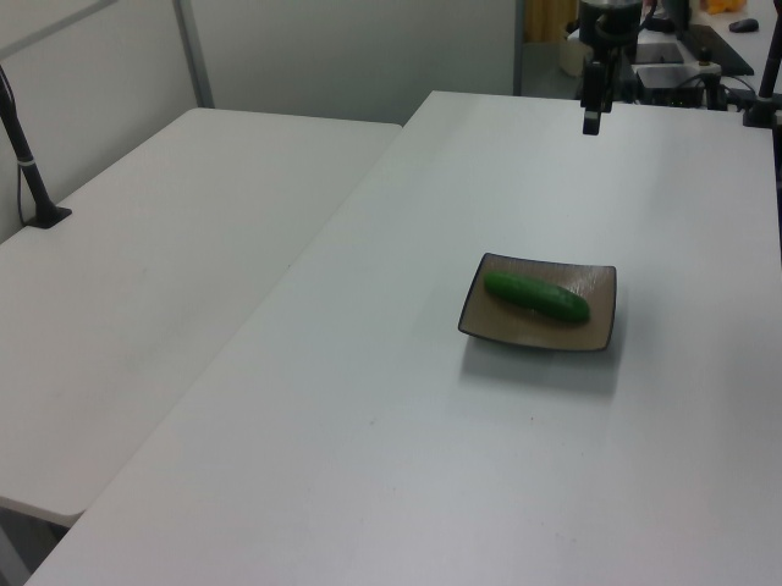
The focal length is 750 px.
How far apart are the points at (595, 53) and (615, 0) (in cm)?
7.1
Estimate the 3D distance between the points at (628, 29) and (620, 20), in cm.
2.0
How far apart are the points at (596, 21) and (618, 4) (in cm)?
3.3
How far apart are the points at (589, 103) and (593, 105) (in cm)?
0.6
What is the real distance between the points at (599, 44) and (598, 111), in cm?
8.8
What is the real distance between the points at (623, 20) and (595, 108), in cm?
11.4
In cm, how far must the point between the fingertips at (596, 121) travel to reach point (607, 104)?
4.6
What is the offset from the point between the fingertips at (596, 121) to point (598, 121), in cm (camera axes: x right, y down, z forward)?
-1.2, 1.2, -5.1
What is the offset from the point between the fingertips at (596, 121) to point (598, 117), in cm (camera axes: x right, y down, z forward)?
-1.3, 0.7, -5.3
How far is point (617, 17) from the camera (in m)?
0.959
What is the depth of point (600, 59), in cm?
99.3
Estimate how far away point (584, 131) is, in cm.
104.0
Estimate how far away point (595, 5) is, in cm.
96.8
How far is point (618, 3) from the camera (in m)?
0.943
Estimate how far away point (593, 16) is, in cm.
97.1
